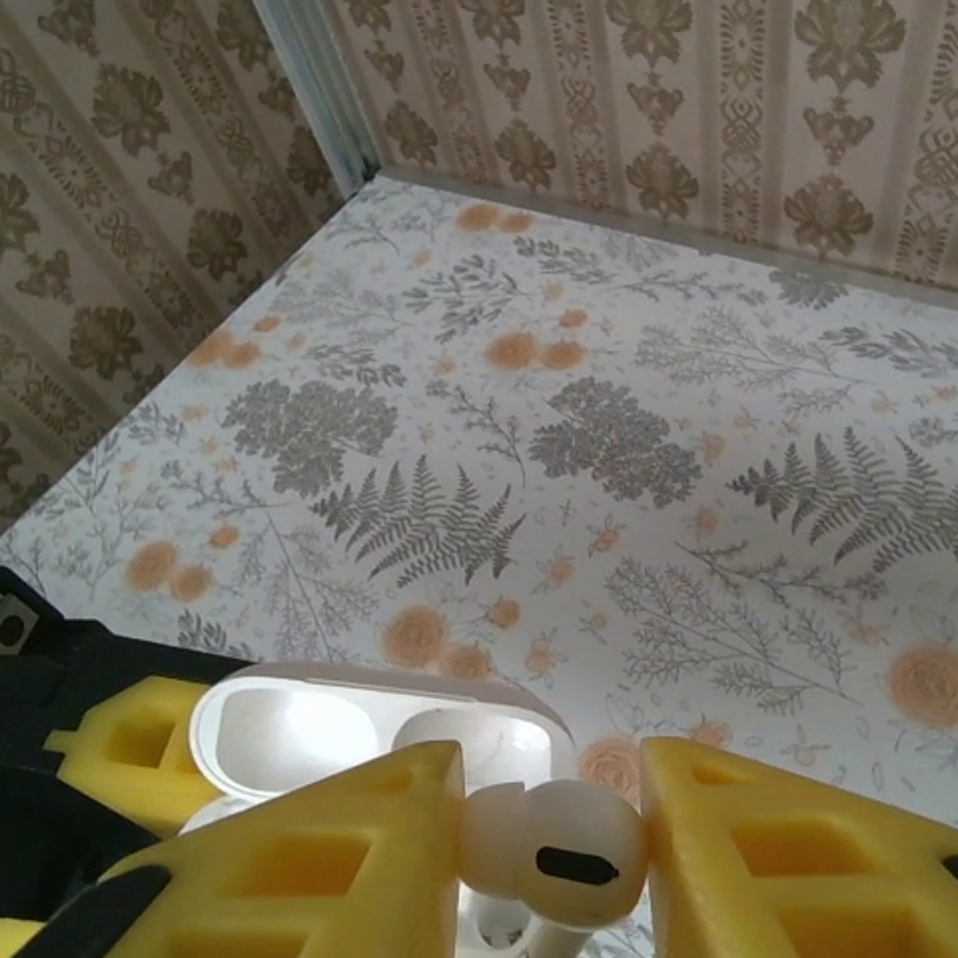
From this vantage point, how far off is the white earbud at <547, 849>, in centimeters? Tell me briefly.
The depth of the white earbud at <547, 849> is 8.2 centimetres.

